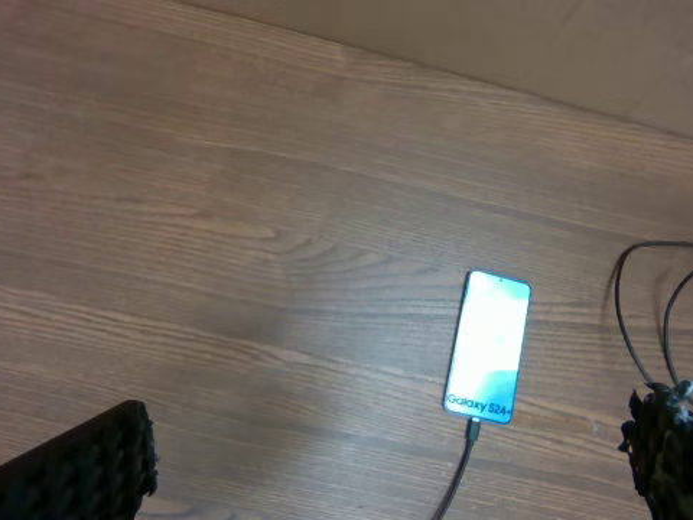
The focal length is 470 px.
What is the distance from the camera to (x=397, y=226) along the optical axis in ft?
1.759

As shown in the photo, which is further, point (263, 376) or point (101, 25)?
point (101, 25)

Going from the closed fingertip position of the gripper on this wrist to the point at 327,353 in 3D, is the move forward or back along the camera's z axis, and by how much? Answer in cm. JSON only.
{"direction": "forward", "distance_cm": 40.2}

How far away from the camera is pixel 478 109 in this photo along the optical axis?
58.1 centimetres

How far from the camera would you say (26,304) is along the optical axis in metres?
0.488

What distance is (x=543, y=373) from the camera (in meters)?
0.509

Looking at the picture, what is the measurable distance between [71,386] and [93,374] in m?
0.021

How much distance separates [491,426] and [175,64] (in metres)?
0.545

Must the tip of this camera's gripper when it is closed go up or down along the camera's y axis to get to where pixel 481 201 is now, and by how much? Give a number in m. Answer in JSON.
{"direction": "up", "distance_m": 0.104}

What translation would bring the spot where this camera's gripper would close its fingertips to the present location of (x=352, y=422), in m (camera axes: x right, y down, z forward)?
(0.002, 0.133, 0.388)

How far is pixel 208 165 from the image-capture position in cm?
53.6

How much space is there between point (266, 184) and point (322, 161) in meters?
0.070

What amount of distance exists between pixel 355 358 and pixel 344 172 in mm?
212

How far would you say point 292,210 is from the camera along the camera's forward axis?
20.92 inches

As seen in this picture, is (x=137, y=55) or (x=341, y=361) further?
(x=137, y=55)

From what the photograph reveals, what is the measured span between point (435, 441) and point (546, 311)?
0.194 m

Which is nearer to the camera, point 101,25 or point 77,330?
point 77,330

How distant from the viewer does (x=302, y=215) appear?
0.530m

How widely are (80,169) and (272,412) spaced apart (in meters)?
0.331

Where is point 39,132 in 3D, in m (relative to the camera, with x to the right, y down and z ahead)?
(-0.332, -0.139, 0.531)

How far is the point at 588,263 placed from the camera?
543 millimetres

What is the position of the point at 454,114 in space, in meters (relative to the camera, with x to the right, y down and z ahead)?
(0.135, -0.181, 0.576)

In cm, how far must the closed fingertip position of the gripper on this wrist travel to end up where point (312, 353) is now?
40.8

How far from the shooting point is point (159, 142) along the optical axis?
539 millimetres

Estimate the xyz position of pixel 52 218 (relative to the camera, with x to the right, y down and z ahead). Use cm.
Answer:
(-30.5, -4.3, 51.0)
